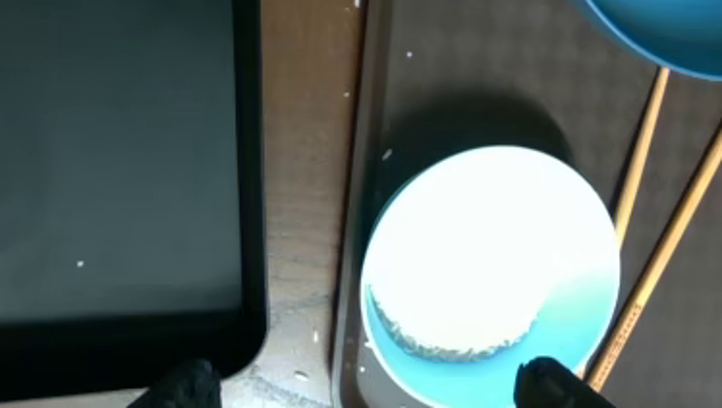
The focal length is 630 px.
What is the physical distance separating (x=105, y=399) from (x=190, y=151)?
0.124m

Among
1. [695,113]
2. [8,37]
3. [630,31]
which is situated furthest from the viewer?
[695,113]

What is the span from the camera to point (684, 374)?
1.180 feet

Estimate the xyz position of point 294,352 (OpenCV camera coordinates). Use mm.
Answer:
(-33, 73, 313)

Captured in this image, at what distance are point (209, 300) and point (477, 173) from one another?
0.138 metres

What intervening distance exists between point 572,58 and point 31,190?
0.262 metres

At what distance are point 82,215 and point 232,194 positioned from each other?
66 millimetres

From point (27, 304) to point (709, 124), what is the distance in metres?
0.352

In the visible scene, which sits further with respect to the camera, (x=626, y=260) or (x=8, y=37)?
(x=626, y=260)

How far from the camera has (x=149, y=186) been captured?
0.282 meters

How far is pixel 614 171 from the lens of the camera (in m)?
0.328

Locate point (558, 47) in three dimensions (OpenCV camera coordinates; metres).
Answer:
(0.099, -0.078, 0.310)

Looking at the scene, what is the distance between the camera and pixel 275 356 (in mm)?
311

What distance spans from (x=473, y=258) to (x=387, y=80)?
0.096 meters

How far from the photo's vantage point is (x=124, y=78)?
10.70 inches

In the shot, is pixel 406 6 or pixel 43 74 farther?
pixel 406 6

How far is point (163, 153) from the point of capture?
281 mm

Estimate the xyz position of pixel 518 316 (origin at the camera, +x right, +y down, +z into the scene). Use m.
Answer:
(0.079, 0.056, 0.317)

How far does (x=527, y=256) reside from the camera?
31.1cm

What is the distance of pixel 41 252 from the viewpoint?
0.278m

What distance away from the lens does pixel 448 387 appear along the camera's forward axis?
0.295m

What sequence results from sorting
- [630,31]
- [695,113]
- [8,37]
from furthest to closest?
[695,113] > [630,31] > [8,37]
